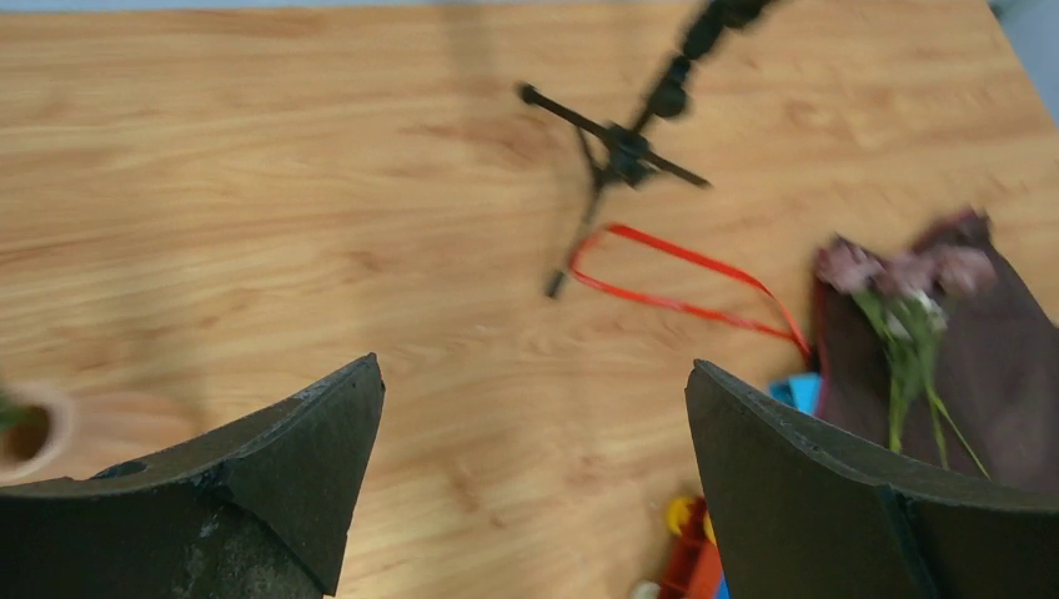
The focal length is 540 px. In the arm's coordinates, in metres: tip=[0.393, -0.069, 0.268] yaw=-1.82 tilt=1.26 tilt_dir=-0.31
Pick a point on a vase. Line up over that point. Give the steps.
Vase: pixel (83, 433)
Going straight down, the gripper lands at: (466, 454)
Offset right in the image ~ -0.184 m
Offset up in the image ~ -0.007 m (as if seen from straight overhead; perspective puts the point's pixel above the landing spot)
Image right, in the arm's axes = (cos(yaw), sin(yaw)) = (cos(-1.82), sin(-1.82)) = (-0.247, -0.969)
Image up, in the arm's axes = (-sin(yaw), cos(yaw)) = (0.969, -0.247)
Move = offset right * image right + offset up * image up = -0.184 * (-0.247, -0.969) + (-0.007) * (0.969, -0.247) = (0.039, 0.180) m
Target = tip + move = (0.393, -0.069) + (0.039, 0.180) = (0.432, 0.111) m
Length of the move = sqrt(0.039**2 + 0.180**2) = 0.184 m
Lined up before moving (within 0.02 m)? 0.184 >= 0.02, so no
